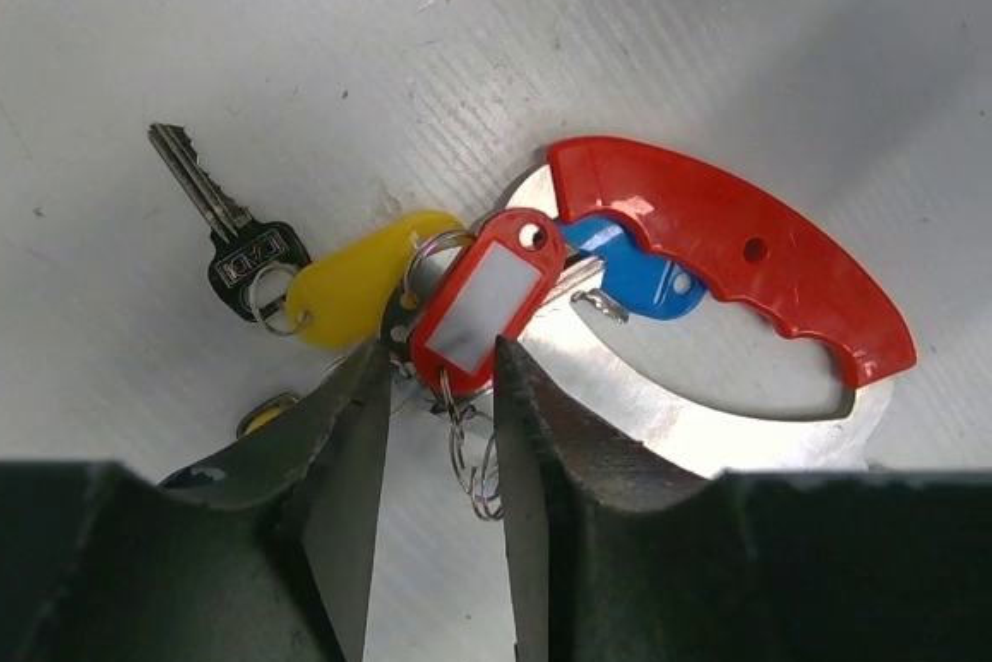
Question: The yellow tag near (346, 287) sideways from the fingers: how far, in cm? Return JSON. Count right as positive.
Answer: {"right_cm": -2.4}

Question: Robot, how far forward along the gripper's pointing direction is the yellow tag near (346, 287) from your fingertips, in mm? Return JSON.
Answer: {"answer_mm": 18}

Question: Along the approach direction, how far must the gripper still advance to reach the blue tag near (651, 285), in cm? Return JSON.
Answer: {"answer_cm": 2.6}

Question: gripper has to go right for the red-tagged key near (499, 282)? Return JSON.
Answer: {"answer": true}

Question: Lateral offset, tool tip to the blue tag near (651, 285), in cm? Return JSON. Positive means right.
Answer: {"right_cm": 5.3}

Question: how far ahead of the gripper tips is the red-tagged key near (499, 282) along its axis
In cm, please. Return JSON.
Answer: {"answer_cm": 1.8}

